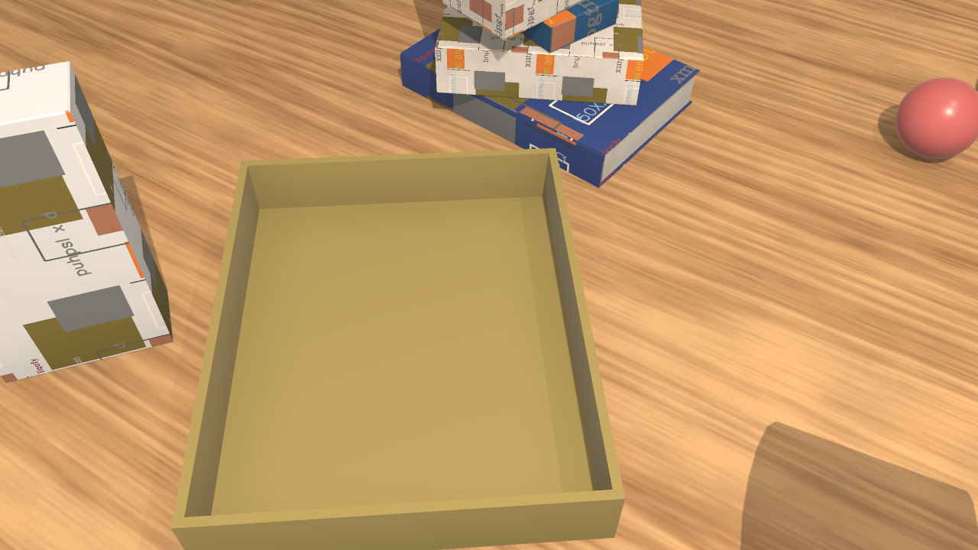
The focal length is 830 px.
The image puts the point at x=380, y=22 at a depth of 72 centimetres.
Of the point at x=475, y=423 and the ball at x=938, y=118, the camera is farther from the ball at x=938, y=118.
The depth of the box at x=67, y=236 is 41 centimetres.
The tray at x=399, y=363 sits 48 centimetres from the camera.
The range from the camera to the point at x=846, y=429 is 45 centimetres.
